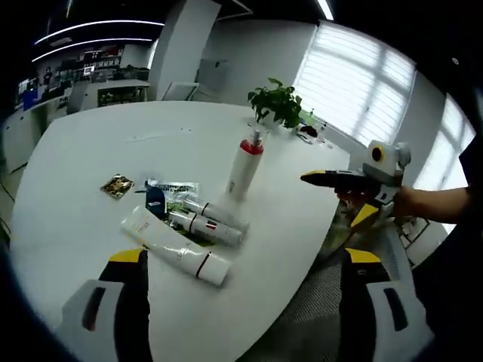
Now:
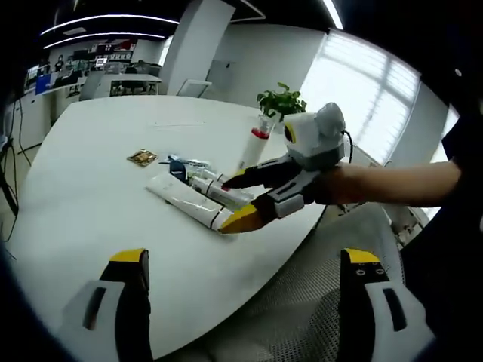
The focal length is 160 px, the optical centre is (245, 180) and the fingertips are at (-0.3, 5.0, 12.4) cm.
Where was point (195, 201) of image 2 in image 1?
[176, 245]
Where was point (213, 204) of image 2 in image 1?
[198, 247]
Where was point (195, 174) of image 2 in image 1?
[176, 204]
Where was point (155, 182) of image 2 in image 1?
[129, 222]
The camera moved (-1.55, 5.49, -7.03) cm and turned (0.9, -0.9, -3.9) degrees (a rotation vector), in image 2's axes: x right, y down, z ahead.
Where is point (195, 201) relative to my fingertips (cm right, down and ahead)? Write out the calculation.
Same point in image 1: (176, 245)
Lens distortion: too large to triangulate
Depth by eye ≈ 26.4 cm
Right of the camera ≈ -8.6 cm
Down from the camera ≈ 3.7 cm
Offset = (right, down, depth) − fingertips = (-8.6, 3.7, 26.4) − (-0.3, 5.0, 12.4) = (-8.3, -1.3, 14.0) cm
Between the fingers? no
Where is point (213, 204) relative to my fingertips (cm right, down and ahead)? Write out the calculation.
Same point in image 1: (198, 247)
Lens distortion: too large to triangulate
Depth by eye ≈ 27.0 cm
Right of the camera = (x − centre x) × depth ÷ focal length = (213 − 245) × 27.0 ÷ 160 = -5.4 cm
Down from the camera = (y − centre y) × depth ÷ focal length = (204 − 180) × 27.0 ÷ 160 = 4.0 cm
Offset = (right, down, depth) − fingertips = (-5.4, 4.0, 27.0) − (-0.3, 5.0, 12.4) = (-5.1, -1.0, 14.6) cm
Between the fingers? no
